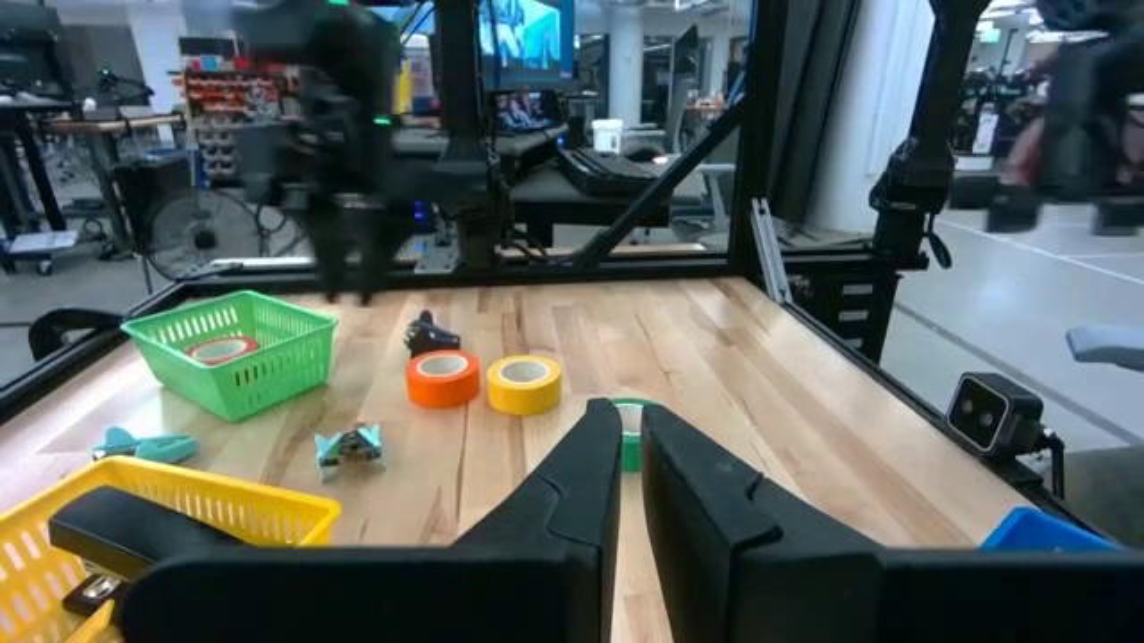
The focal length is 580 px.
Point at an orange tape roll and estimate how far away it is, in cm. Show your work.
Position in the image: (442, 372)
Edge pixels: (406, 378), (479, 378)
Apparent size = 479 - 406 = 73 px
Actual size ≈ 5.9 cm
Depth = focal length × actual size / apparent size = 580 × 5.9 / 73 = 46.9 cm
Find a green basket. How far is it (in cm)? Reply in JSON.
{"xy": [236, 386], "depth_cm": 44.1}
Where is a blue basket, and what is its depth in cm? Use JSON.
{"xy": [1030, 533], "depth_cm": 25.7}
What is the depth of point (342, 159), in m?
0.377
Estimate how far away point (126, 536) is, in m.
0.270
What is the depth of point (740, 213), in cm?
74.8
